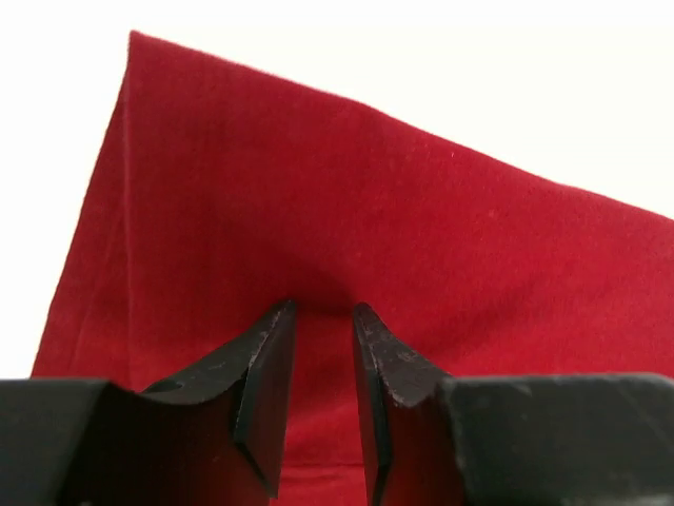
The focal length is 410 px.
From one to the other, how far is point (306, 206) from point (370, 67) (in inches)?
1.91

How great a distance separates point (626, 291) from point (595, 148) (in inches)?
2.38

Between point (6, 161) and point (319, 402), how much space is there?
13.2 cm

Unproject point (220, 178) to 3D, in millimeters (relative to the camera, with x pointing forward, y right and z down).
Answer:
(133, -39, -26)

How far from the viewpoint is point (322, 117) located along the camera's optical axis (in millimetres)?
131

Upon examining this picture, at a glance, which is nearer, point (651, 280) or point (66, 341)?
point (66, 341)

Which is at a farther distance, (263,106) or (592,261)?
(592,261)

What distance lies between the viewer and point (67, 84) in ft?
0.384

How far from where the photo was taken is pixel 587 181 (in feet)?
0.523

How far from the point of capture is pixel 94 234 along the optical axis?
0.436ft

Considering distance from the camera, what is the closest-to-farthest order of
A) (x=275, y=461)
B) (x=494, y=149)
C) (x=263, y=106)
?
1. (x=275, y=461)
2. (x=263, y=106)
3. (x=494, y=149)

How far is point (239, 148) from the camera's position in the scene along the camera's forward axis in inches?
5.16

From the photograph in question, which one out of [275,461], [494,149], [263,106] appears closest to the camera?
[275,461]

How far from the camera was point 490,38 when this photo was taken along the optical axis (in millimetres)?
135

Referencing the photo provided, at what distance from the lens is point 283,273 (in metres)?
0.146

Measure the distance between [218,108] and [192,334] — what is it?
80mm

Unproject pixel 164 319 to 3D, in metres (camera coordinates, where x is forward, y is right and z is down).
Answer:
(0.146, -0.063, 0.022)

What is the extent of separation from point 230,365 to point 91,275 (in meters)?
0.081

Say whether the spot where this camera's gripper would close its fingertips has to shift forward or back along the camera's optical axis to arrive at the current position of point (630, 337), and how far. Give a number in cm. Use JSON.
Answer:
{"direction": "forward", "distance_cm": 2.6}

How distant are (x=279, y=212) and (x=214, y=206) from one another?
0.070ft

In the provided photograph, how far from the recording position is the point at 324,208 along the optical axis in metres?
0.139

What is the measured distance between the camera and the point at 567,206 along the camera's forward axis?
0.153m

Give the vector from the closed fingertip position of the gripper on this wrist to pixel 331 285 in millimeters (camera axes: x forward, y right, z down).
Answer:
(0, 3, -7)

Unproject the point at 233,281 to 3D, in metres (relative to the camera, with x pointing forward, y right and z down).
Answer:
(0.145, -0.038, 0.008)

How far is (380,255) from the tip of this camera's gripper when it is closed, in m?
0.027

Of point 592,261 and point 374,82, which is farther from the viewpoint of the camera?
point 592,261

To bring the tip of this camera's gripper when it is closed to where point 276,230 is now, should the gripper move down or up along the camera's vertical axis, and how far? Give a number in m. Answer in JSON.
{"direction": "up", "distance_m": 0.026}
